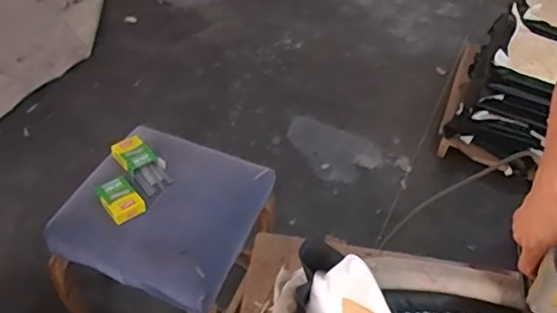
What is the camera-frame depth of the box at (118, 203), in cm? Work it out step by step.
Opposite edges: (111, 180), (131, 219)
Actual size across the line of sight: about 10.8 cm
Size in pixels = sqrt((131 - 111)^2 + (219 - 180)^2) = 44 px
Focal length: about 520 px
Depth = focal length * actual size / size in pixels = 520 * 10.8 / 44 = 127.6 cm
